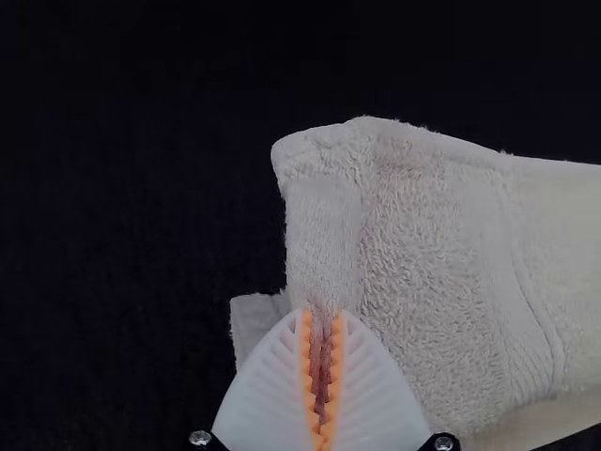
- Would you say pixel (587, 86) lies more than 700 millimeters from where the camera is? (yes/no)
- no
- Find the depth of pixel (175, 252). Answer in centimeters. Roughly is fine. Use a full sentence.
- In camera coordinates, pixel (175, 252) has a depth of 21 centimeters.
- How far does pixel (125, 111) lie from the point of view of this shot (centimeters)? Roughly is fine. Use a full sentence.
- Seen from the camera, pixel (125, 111) lies at a depth of 24 centimeters.
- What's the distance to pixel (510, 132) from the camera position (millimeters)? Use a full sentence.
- The camera is separated from pixel (510, 132) by 268 millimeters.
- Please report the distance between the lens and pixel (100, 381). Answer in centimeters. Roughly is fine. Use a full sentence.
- Pixel (100, 381) is at a depth of 19 centimeters.
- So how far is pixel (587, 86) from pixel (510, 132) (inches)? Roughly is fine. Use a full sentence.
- The distance from pixel (587, 86) to pixel (510, 132) is 4 inches.
